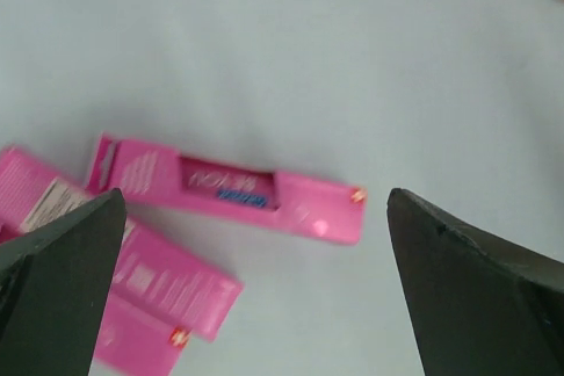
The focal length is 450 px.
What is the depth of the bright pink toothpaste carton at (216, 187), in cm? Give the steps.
Actual size ≈ 17.3 cm
Edges: (92, 162), (363, 218)
Apparent size = √((363 − 92)² + (218 − 162)²) = 277 px
Distance from the camera = focal length × actual size / apparent size = 450 × 17.3 / 277 = 28.1 cm
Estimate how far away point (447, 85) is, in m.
0.357
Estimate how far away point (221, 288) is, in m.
0.267
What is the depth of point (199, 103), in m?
0.317
